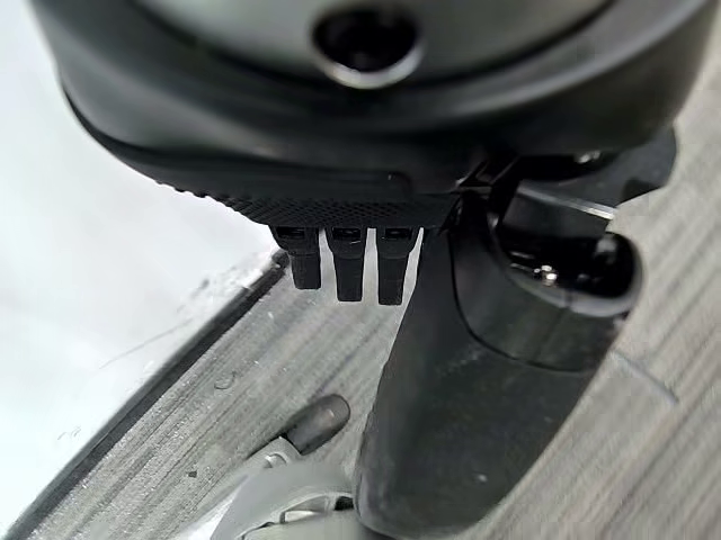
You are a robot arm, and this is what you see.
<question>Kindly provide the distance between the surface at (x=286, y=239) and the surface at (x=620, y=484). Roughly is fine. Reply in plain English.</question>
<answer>I get 71 cm.</answer>
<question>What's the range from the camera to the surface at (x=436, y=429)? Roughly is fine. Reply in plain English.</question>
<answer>About 7 cm.</answer>
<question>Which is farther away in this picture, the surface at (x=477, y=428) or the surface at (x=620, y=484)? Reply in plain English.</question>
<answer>The surface at (x=620, y=484) is deeper.</answer>
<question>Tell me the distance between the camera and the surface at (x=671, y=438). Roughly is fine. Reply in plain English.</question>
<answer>Around 58 cm.</answer>
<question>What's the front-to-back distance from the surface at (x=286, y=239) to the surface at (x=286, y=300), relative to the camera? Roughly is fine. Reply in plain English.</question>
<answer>Close to 49 cm.</answer>
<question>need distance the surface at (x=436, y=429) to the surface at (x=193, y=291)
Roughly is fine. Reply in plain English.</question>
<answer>~53 cm</answer>
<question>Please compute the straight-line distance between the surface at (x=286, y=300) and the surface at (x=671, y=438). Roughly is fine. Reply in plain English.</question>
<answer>Just about 70 cm.</answer>
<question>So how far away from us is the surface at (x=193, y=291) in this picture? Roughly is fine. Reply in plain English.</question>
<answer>About 52 cm from the camera.</answer>
